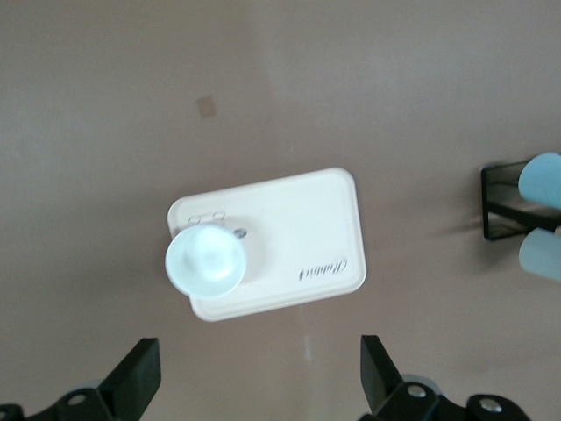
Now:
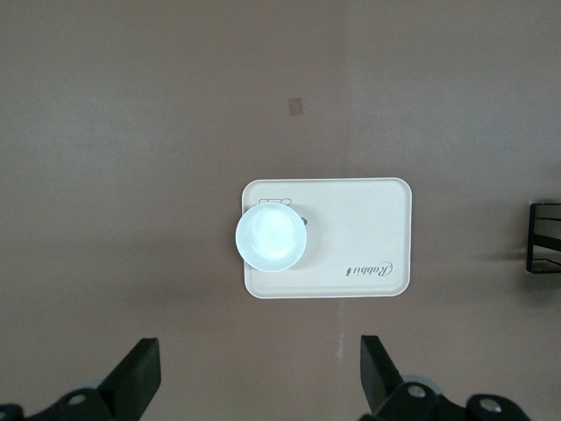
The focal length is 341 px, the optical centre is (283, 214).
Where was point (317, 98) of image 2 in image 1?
[230, 93]
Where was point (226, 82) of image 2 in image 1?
[119, 92]
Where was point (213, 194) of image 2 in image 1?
[136, 221]
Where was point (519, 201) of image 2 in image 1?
[469, 168]
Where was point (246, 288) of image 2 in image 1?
[196, 312]
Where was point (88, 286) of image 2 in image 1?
[24, 343]
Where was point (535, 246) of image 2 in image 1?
[490, 213]
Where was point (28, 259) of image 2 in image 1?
out of view
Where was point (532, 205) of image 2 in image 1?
[483, 171]
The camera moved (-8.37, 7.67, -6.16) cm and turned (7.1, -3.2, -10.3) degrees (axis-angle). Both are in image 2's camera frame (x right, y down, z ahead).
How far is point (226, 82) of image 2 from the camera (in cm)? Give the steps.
In image 1: (119, 92)
Lens distortion: small
Without the rotation = (119, 92) rotated by (-7.1, 3.2, 10.3) degrees = (167, 116)
Parallax in x = 167 - 226 = -59 px
Pixels from centre = 167 - 283 = -116 px
Depth = (focal length * move right - pixels from centre * move ahead) / parallax = (341 * (-8.37) - (-116) * (-6.16)) / (-59) = (-2854.17 - 714.56) / (-59) = -3568.73 / (-59) = 60.5 cm
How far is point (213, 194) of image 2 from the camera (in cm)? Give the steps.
In image 1: (136, 221)
Lens distortion: small
Without the rotation = (136, 221) rotated by (-7.1, 3.2, 10.3) degrees = (155, 238)
Parallax in x = 155 - 213 = -58 px
Pixels from centre = 155 - 283 = -128 px
Depth = (focal length * move right - pixels from centre * move ahead) / parallax = (341 * (-8.37) - (-128) * (-6.16)) / (-58) = (-2854.17 - 788.48) / (-58) = -3642.65 / (-58) = 62.8 cm
